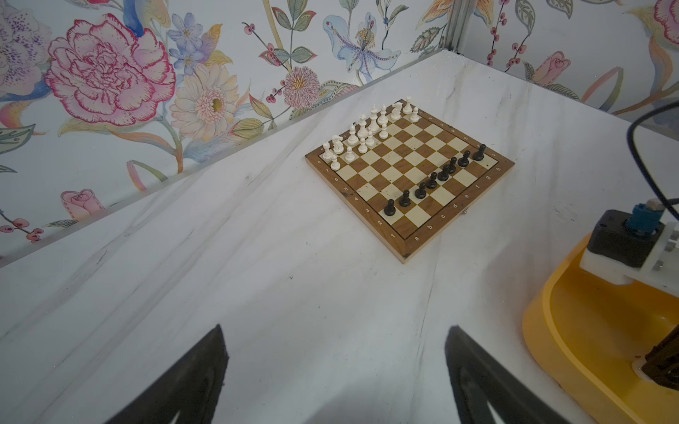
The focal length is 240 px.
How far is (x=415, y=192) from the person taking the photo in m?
0.35

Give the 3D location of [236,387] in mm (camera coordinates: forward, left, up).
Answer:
(248, 104, -177)

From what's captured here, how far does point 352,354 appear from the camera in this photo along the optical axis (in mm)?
256

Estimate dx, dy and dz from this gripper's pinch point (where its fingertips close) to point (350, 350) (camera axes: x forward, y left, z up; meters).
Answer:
(0.164, -0.016, -0.095)

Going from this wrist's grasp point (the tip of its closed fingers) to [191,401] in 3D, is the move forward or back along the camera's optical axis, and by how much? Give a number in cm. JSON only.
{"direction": "back", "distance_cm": 1.8}

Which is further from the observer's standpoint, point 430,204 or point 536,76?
point 536,76

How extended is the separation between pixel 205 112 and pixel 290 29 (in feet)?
0.72

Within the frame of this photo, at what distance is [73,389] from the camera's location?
0.26m

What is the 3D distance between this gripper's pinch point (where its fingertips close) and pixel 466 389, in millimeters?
48

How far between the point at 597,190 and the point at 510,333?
0.26m

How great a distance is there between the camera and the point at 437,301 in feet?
0.91

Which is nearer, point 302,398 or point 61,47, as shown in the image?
point 302,398

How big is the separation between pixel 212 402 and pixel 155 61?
0.46m

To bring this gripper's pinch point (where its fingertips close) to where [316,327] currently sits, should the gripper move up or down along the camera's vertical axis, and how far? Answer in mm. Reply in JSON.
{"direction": "down", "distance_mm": 80}

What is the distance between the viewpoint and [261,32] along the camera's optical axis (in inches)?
16.90

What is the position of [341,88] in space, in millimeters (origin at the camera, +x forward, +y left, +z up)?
(584, -11, 271)

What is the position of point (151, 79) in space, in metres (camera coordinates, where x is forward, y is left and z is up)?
(0.378, 0.293, 0.189)

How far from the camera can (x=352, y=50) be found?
55.3cm

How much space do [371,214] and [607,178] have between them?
14.04 inches

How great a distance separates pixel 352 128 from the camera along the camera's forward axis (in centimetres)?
40.6

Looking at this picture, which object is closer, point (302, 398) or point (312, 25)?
point (302, 398)

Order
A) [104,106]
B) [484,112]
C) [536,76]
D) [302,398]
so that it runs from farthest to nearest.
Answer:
[536,76], [484,112], [104,106], [302,398]

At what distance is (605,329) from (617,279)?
0.10 m

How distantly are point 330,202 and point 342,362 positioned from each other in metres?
0.20

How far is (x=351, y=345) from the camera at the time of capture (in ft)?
0.86

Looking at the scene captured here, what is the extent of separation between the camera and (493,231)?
322 mm

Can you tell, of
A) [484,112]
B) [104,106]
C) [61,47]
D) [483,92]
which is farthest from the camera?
[483,92]
